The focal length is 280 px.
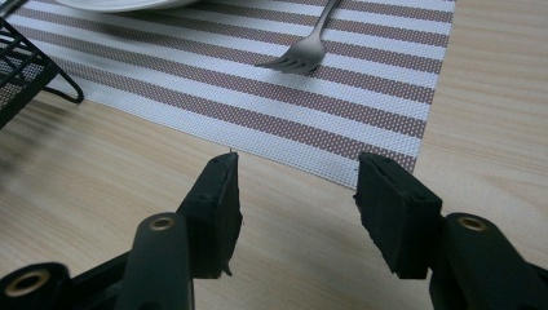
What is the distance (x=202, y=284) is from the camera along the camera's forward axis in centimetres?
12.0

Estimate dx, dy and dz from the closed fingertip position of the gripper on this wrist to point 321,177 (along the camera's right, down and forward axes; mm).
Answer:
(14, 5, 24)

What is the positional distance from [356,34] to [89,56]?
198 mm

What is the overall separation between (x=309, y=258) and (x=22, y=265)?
14.0cm

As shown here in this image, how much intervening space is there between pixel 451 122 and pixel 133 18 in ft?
0.803

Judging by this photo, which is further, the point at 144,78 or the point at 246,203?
the point at 144,78

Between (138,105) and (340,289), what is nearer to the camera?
(340,289)

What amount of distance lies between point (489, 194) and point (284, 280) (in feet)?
0.314

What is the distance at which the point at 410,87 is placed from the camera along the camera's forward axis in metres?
0.155

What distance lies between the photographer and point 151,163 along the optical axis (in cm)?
15.6

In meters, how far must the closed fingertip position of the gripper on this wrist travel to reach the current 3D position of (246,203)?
0.036

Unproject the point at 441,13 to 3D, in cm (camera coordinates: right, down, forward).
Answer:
(10.8, -9.1, 17.9)

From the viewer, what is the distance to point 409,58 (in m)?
0.165

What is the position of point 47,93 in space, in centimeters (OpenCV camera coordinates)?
(-16.3, -4.4, 20.0)

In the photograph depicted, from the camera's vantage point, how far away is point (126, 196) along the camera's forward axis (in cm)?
14.8

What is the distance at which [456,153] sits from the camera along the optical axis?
0.132 metres

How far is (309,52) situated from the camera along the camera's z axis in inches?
6.92

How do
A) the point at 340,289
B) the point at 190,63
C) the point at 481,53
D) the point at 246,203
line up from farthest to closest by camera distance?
the point at 190,63, the point at 481,53, the point at 246,203, the point at 340,289

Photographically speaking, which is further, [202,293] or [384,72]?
[384,72]

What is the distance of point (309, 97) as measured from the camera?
0.530 feet

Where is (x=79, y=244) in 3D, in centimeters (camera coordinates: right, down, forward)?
(-9.6, 4.5, 13.8)

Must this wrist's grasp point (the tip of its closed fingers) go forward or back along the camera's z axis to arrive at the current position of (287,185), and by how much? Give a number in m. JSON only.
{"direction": "forward", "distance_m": 0.024}

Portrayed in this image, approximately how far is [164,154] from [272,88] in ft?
0.239

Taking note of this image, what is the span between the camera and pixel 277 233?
127 mm

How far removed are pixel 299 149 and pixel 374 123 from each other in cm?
4.1

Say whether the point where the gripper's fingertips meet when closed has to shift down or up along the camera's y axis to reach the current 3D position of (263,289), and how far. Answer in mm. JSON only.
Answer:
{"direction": "down", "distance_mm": 49}

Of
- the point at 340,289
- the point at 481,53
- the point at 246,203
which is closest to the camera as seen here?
the point at 340,289
